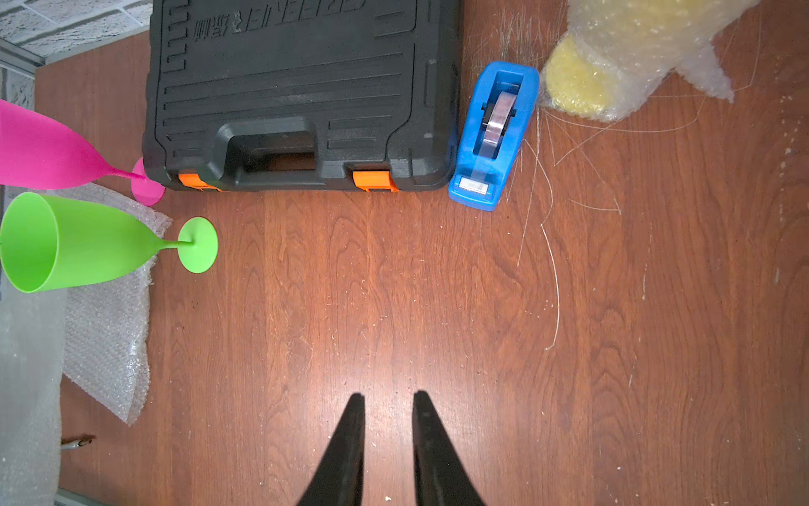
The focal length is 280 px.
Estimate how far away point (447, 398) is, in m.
0.30
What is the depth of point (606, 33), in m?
0.17
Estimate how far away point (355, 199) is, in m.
0.34
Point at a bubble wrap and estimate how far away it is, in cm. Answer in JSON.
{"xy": [108, 308], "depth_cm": 44.4}
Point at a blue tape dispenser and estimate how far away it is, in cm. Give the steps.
Position in the image: (507, 88)
Endpoints: (465, 125), (520, 143)
Size in the image = sqrt((520 - 465)^2 + (143 - 125)^2) = 58 px
Actual size ≈ 5.2 cm
Distance = focal length * actual size / size in the image = 280 * 5.2 / 58 = 25.1 cm
